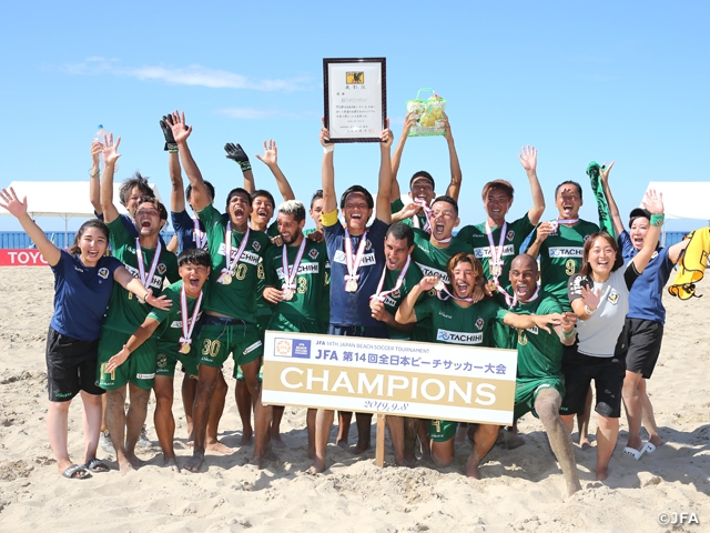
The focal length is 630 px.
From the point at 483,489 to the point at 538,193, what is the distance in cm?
272

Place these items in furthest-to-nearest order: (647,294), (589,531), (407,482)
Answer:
(647,294)
(407,482)
(589,531)

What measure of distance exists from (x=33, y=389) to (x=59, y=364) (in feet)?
10.4

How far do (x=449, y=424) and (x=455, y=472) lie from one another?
1.31 feet

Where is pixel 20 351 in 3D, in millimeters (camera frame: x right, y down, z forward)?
(-5188, 1316, 9836)

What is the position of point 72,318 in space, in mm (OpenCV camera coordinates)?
(-2349, 429, 5277)

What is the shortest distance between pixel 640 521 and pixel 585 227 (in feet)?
8.83

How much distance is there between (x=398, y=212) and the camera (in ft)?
20.1

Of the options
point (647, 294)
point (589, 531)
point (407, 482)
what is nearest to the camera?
point (589, 531)

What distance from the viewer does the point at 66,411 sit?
5383 millimetres

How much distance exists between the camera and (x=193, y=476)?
5.32 meters

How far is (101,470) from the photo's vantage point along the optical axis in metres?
5.37

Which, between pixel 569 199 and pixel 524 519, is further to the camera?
pixel 569 199

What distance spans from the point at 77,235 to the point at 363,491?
125 inches

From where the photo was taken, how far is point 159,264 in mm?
5727

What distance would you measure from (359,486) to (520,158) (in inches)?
132

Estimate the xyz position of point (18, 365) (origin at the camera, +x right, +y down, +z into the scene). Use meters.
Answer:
(-4.74, 1.40, 8.93)

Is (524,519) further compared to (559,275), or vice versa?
(559,275)

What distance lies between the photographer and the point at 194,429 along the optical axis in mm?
5652

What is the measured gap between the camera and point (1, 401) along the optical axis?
7.41 metres

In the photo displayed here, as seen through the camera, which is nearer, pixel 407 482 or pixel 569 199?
pixel 407 482

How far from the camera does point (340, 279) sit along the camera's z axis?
5.46 meters

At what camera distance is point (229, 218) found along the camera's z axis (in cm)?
596
